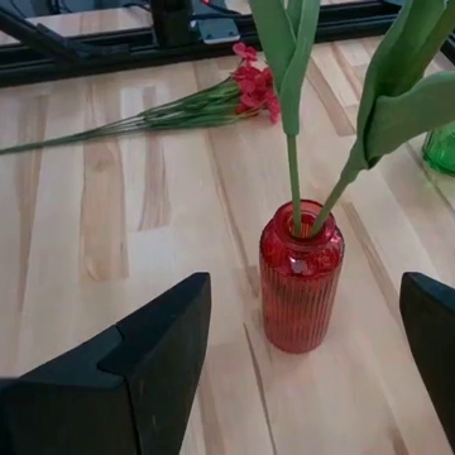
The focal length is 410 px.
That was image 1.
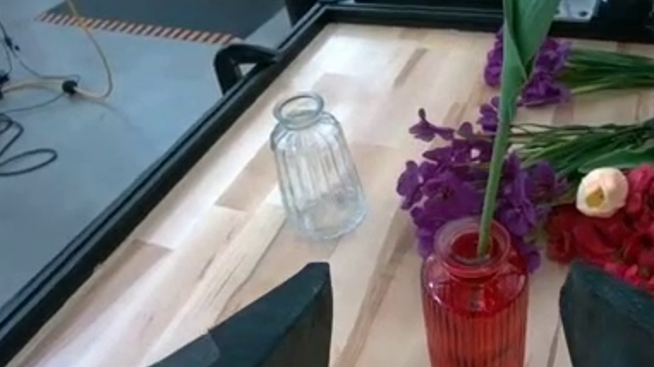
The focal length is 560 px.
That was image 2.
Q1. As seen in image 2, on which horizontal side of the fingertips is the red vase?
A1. right

